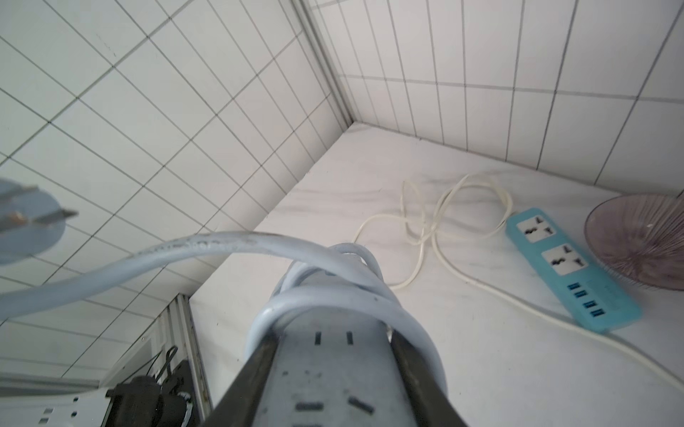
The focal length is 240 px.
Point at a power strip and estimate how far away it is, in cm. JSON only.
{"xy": [592, 297], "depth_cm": 28.2}
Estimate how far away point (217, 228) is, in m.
0.68
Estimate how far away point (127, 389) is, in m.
0.39
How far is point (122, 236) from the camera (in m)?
0.55
